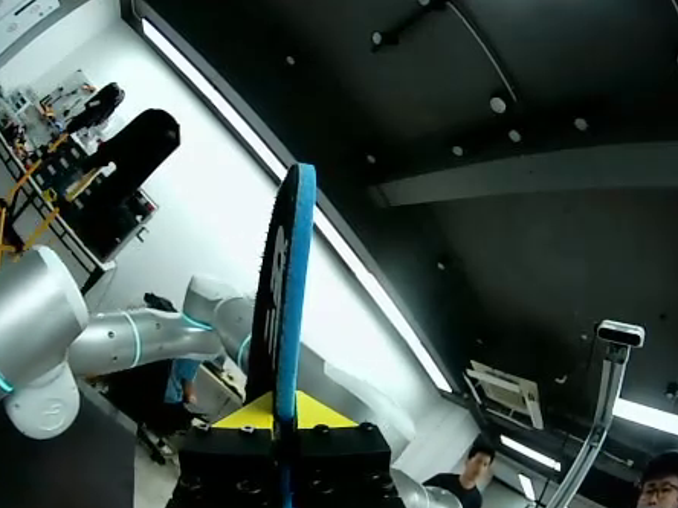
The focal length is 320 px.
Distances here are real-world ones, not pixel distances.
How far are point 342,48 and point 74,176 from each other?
101.74 inches

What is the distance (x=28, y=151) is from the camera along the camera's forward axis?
173.7 centimetres

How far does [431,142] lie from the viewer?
102.82 inches

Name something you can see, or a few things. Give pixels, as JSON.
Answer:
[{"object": "insole", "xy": [289, 307]}]

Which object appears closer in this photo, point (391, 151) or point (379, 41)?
point (379, 41)

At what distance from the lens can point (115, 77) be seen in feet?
7.918

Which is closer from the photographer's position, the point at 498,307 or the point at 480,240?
the point at 480,240

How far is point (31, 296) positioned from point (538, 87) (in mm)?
2357

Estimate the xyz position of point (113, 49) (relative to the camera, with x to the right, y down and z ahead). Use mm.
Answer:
(-2333, -2337, 2362)

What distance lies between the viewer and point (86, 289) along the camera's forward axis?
2156mm

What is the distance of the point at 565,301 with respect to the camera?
8.148ft

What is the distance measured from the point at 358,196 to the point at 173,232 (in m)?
1.934

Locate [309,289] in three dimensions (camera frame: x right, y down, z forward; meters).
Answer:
(-0.324, 0.385, 3.514)

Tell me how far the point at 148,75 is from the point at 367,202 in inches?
109.37

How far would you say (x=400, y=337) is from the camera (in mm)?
4236

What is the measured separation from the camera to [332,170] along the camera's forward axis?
3286mm

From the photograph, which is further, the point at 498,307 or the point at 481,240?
the point at 498,307

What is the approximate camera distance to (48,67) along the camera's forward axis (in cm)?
193.6
